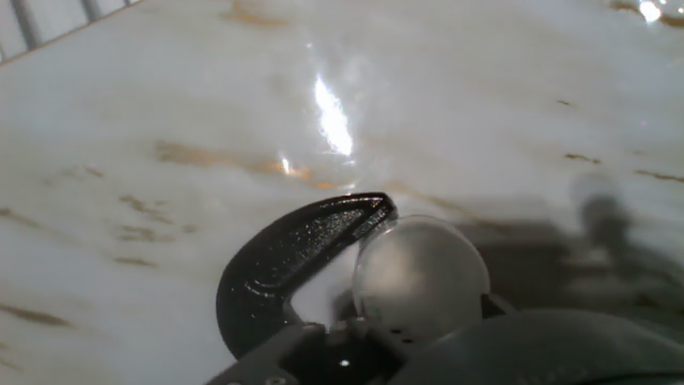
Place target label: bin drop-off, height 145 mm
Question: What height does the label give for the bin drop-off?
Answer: The label gives a height of 145 mm.

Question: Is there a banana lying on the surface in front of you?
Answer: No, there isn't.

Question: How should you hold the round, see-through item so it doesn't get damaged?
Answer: Gently, without squeezing hard.

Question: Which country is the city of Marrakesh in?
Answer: Marrakesh is in Morocco.

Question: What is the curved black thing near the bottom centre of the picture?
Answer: A gripper finger.

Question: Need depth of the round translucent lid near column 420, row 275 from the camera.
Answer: In this image, the depth of the round translucent lid near column 420, row 275 is roughly 22.2cm.

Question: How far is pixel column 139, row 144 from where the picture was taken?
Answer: The camera sees pixel column 139, row 144 at a depth of 31.5cm.

